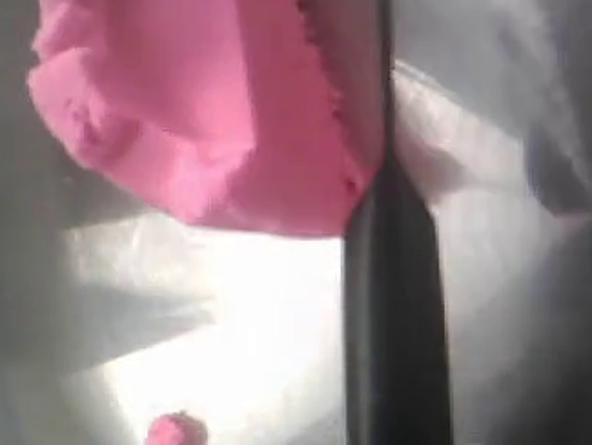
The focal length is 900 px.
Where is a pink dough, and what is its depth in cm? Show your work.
Location: (181, 81)
Opposite edges: (30, 85), (330, 85)
Apparent span = 330 - 30 = 300 px
Actual span: about 4.1 cm
Depth = focal length * actual span / apparent span = 900 * 4.1 / 300 = 12.3 cm
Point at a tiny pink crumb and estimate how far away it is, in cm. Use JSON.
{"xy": [175, 434], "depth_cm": 16.3}
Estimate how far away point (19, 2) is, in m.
0.169
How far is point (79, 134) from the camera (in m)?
0.119
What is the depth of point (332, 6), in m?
0.123
